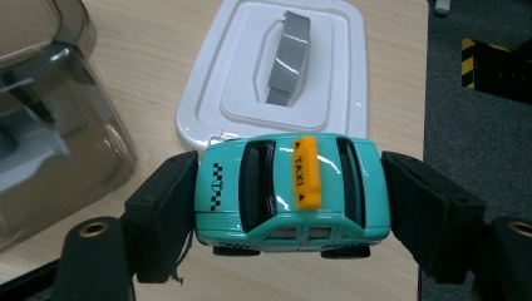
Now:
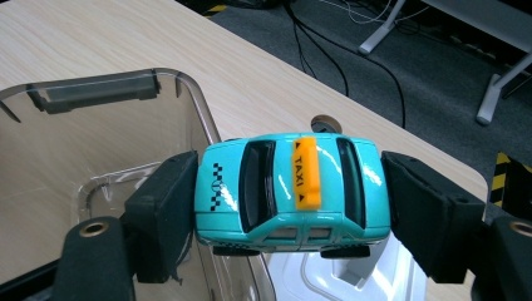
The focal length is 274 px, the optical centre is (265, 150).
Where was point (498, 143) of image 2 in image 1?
[460, 30]
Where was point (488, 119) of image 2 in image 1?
[446, 9]
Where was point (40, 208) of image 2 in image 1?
out of view
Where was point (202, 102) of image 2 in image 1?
out of view
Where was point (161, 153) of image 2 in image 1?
[32, 34]
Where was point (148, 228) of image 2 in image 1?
on the gripper
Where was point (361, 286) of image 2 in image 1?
[293, 106]
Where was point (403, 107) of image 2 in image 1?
hidden
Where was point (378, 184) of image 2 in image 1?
moved
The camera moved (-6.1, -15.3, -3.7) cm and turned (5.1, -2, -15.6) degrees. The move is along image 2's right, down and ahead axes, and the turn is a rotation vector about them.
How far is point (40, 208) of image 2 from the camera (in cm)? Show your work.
Same point in image 1: out of view, so can't triangulate
Estimated depth ≈ 28.6 cm
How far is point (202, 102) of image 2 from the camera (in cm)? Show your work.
Same point in image 1: out of view, so can't triangulate
Estimated depth ≈ 23.3 cm
